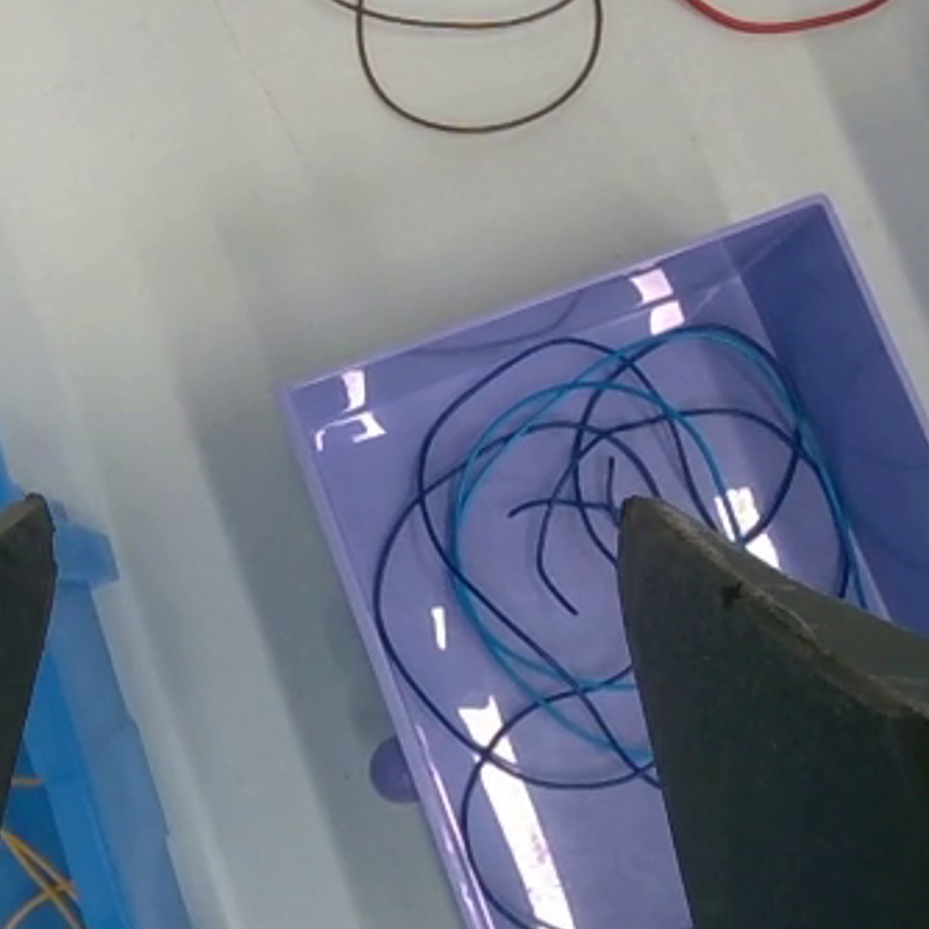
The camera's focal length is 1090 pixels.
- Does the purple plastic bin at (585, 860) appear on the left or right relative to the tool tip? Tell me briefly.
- Right, no doubt.
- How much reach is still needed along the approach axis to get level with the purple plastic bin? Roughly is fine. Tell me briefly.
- About 2 cm.
